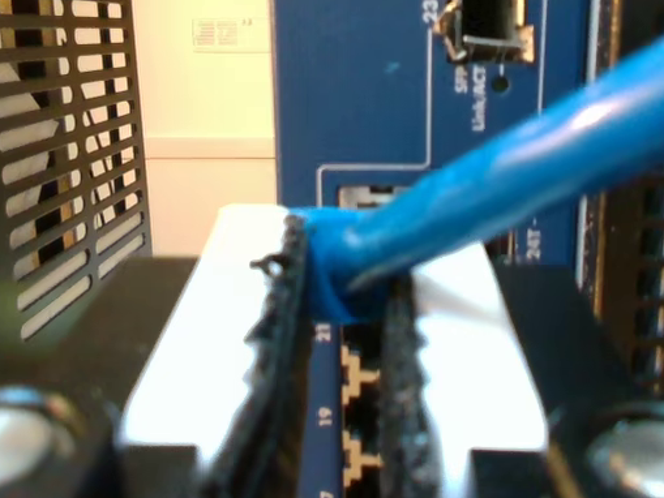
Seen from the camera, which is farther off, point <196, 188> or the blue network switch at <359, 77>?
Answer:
point <196, 188>
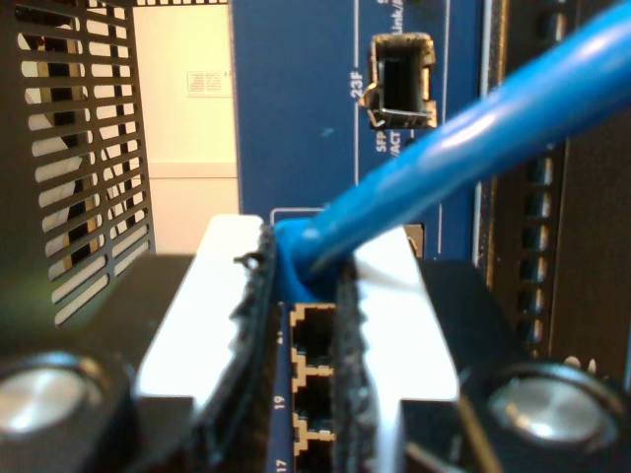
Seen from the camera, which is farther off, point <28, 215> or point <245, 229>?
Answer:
point <28, 215>
